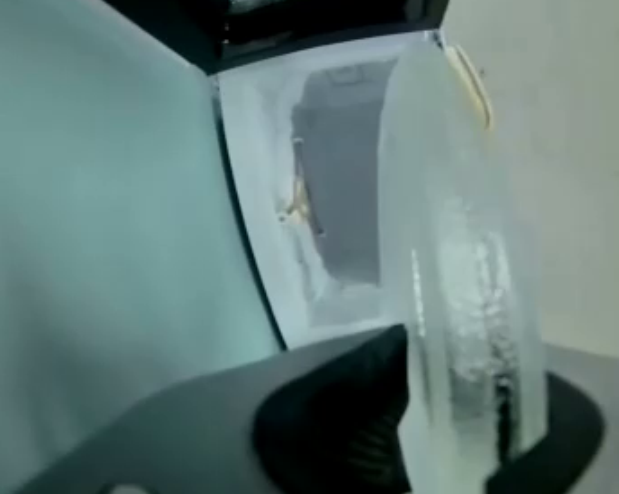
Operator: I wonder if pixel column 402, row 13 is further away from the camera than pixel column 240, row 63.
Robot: No
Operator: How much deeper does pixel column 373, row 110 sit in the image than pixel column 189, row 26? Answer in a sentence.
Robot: The range offset of pixel column 373, row 110 beyond pixel column 189, row 26 is 28 cm.
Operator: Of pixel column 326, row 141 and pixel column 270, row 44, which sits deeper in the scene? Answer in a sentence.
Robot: Of pixel column 326, row 141 and pixel column 270, row 44, the one farther from the camera is pixel column 326, row 141.
